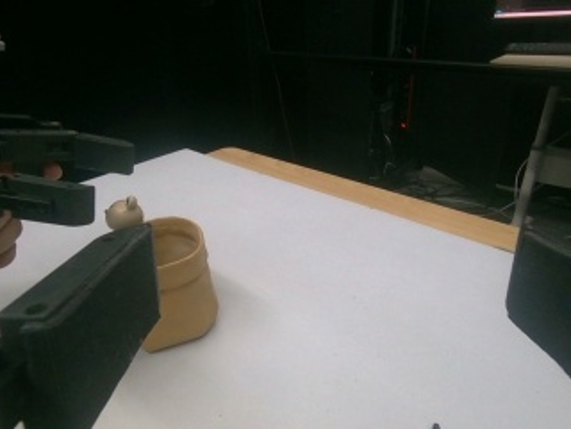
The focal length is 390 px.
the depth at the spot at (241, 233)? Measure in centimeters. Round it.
Roughly 45 centimeters
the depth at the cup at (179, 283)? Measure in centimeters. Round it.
Roughly 27 centimeters
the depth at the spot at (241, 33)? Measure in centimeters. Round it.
Roughly 152 centimeters
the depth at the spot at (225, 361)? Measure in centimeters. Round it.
Roughly 29 centimeters
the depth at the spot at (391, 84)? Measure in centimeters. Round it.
Roughly 211 centimeters
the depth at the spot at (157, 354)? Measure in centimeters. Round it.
Roughly 29 centimeters
